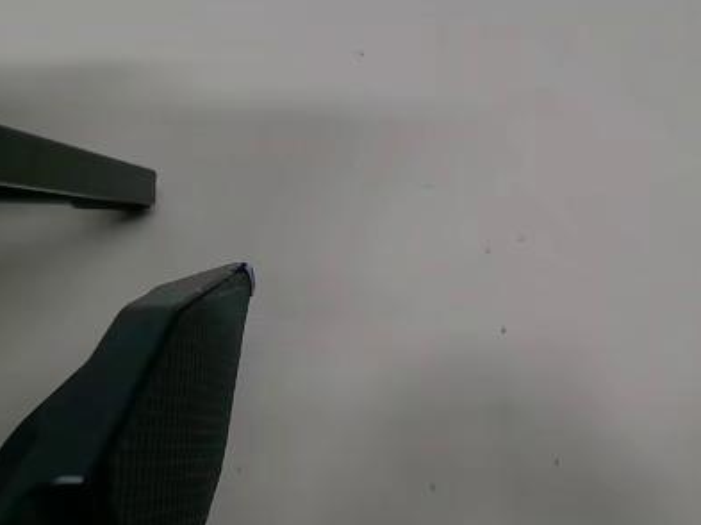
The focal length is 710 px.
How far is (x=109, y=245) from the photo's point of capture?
7.18 inches

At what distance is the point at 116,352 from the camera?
0.241 ft

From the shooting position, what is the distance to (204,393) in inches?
3.34

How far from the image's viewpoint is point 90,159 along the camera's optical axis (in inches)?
6.29

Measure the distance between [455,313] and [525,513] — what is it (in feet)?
0.156

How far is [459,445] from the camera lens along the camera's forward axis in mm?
135

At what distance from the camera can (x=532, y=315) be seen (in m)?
0.157

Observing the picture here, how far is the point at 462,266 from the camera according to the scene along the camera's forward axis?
0.171 metres

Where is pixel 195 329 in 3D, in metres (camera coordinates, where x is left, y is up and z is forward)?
(0.017, -0.008, 0.082)

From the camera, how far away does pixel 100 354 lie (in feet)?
0.242

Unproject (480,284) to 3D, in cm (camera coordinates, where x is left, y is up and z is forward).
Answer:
(-3.1, -0.5, 16.6)

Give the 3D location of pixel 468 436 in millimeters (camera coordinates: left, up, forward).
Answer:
(-23, -33, 136)

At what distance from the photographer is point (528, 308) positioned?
0.523 feet
